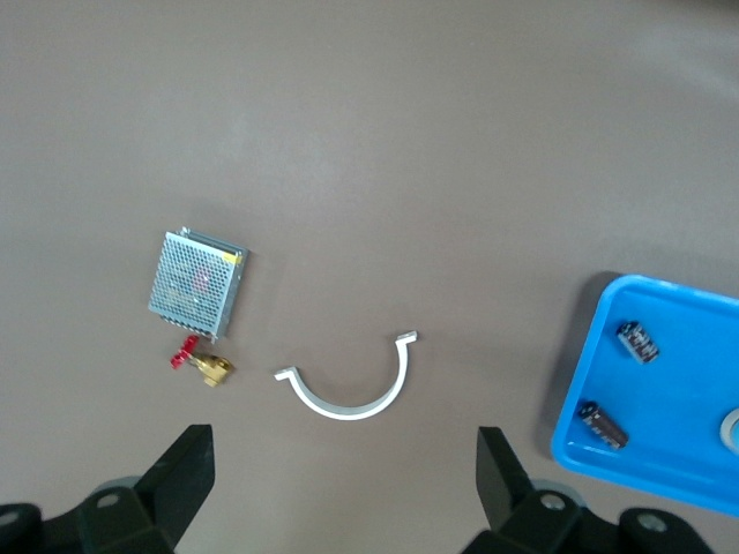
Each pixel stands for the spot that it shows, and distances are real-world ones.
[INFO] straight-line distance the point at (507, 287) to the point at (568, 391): 15 centimeters
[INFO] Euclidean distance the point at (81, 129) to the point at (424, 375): 58 centimeters
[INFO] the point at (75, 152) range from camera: 61 centimeters
